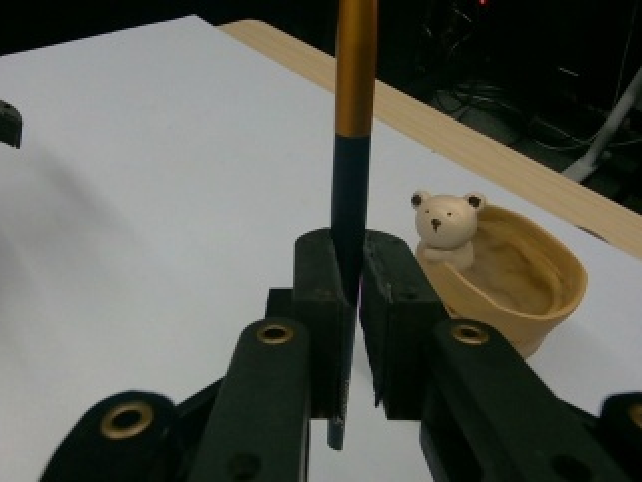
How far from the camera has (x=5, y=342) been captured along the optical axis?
0.238m

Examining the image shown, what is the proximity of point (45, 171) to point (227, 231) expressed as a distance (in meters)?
0.162

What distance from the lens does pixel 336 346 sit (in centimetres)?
7.5

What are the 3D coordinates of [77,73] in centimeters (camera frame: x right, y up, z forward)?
(-25.5, 17.5, 44.6)

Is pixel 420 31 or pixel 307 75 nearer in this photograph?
pixel 307 75

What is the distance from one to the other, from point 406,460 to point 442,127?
361mm

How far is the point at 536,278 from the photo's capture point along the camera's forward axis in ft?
0.774

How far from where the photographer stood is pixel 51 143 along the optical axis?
14.28 inches

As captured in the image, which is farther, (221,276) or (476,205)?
(221,276)

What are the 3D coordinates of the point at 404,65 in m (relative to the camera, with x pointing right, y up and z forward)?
(0.313, 0.662, 1.648)

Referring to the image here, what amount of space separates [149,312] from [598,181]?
164.5cm

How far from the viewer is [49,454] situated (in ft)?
0.662

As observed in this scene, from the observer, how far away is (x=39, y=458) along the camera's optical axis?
0.201 metres

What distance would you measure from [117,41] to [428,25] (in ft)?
4.609

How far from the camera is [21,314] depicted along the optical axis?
25.1 cm

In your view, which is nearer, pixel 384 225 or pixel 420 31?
pixel 384 225

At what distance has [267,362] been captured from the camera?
0.063m

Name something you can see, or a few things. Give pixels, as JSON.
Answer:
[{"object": "black-and-gold stick", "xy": [352, 129]}]
